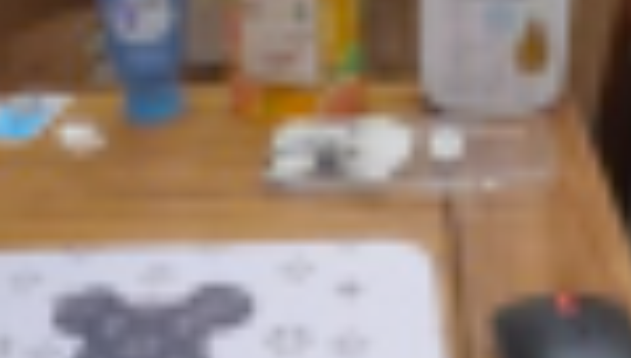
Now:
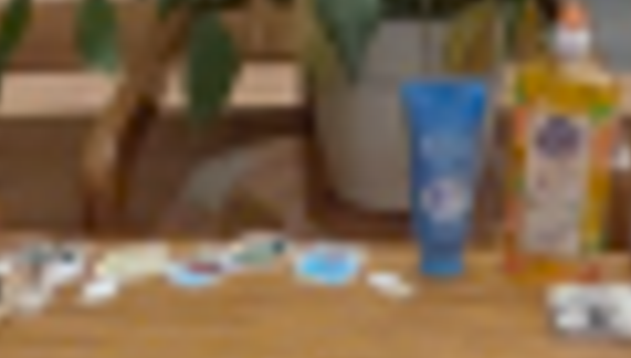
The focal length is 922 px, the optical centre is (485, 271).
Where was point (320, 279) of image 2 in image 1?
[2, 137]
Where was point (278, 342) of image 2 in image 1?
out of view
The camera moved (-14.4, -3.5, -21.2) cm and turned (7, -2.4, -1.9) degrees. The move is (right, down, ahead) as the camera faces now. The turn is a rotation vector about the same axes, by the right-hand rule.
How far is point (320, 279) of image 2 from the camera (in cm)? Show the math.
Same point in image 1: (2, 137)
Lens distortion: too large to triangulate
Estimated depth ≈ 74.3 cm
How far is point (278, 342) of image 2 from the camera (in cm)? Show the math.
Same point in image 1: out of view, so can't triangulate
Estimated depth ≈ 65.6 cm
